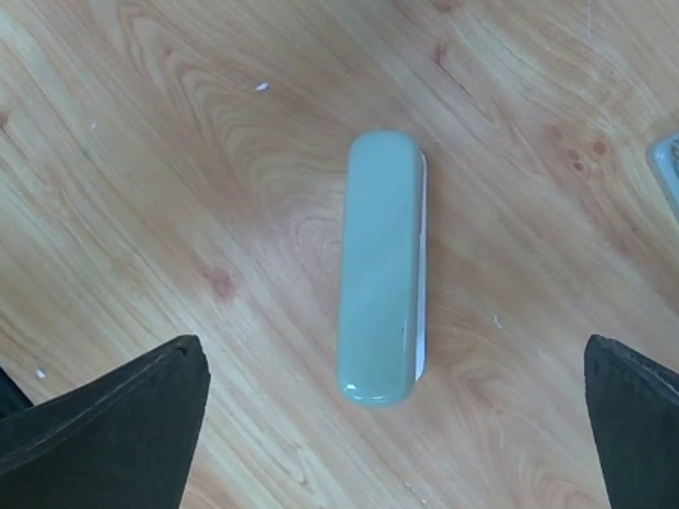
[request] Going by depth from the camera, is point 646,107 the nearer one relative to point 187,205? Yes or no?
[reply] yes
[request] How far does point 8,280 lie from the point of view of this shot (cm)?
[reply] 32.8cm
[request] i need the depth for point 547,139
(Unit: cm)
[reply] 26.8cm
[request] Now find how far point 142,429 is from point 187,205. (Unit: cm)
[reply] 20.3cm
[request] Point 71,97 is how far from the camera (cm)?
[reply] 31.3cm
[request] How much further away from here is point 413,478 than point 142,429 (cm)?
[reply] 17.9cm
